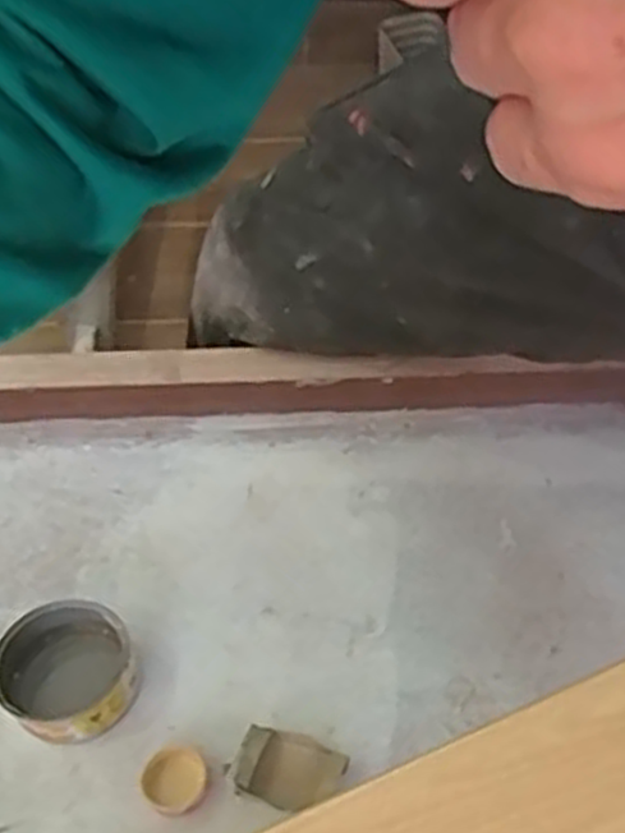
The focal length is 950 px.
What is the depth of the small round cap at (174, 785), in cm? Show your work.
Edge pixels: (175, 745), (175, 817)
Actual size ≈ 4.5 cm
Apparent size = 817 - 745 = 72 px
Depth = focal length * actual size / apparent size = 950 * 4.5 / 72 = 59.4 cm
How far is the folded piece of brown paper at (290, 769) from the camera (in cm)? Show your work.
Edge pixels: (240, 745), (339, 790)
Actual size ≈ 6.9 cm
Apparent size = sqrt((339 - 240)^2 + (790 - 745)^2) = 109 px
Depth = focal length * actual size / apparent size = 950 * 6.9 / 109 = 60.1 cm
